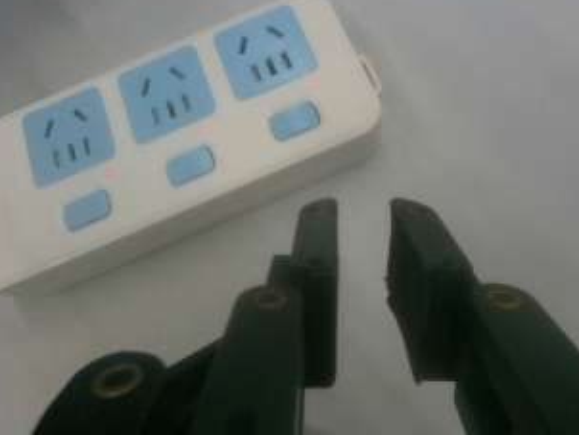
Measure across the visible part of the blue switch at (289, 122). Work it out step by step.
True size ≈ 1.7 cm
Opposite edges: (273, 130), (317, 111)
Size in pixels = √((317 - 273)² + (130 - 111)²) = 48 px
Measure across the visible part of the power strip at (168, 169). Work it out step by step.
True size ≈ 7.2 cm
Opposite edges: (124, 67), (194, 230)
Size in pixels = √((194 - 124)² + (230 - 67)²) = 177 px
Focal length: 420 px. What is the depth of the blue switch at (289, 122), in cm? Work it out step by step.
Distance = focal length · true size / size in pixels = 420 · 1.7 / 48 = 14.9 cm
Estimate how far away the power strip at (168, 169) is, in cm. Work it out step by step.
Distance = focal length · true size / size in pixels = 420 · 7.2 / 177 = 17.1 cm
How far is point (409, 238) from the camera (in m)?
0.083
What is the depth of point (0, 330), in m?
0.175
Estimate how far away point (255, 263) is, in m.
0.172
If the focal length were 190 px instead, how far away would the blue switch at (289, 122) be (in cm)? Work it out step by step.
Distance = focal length · true size / size in pixels = 190 · 1.7 / 48 = 6.7 cm
